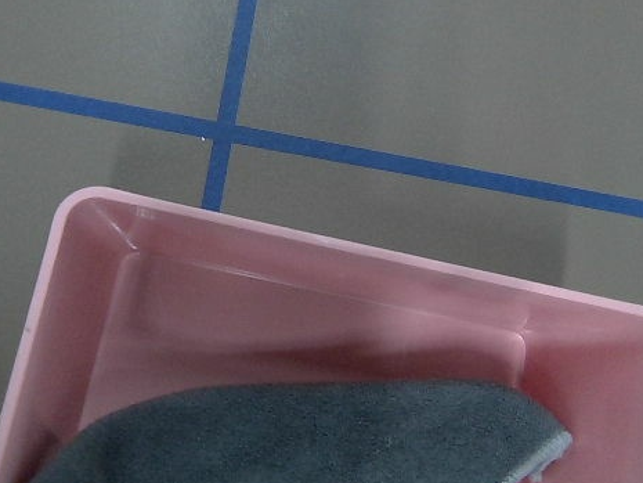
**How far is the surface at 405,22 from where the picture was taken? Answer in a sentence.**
The camera's distance to the surface at 405,22 comes out to 0.373 m.

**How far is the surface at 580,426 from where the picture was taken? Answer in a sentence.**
The camera's distance to the surface at 580,426 comes out to 0.308 m.

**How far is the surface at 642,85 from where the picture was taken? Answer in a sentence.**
The camera's distance to the surface at 642,85 comes out to 0.394 m.

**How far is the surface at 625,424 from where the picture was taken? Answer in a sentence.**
The camera's distance to the surface at 625,424 comes out to 0.277 m.

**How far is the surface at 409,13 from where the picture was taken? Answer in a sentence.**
The camera's distance to the surface at 409,13 comes out to 0.374 m.

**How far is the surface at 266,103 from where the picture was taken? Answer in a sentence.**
The camera's distance to the surface at 266,103 comes out to 0.352 m.

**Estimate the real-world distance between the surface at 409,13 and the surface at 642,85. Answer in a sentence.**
Going straight from the surface at 409,13 to the surface at 642,85 covers 0.149 m.

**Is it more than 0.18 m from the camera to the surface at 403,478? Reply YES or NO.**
YES

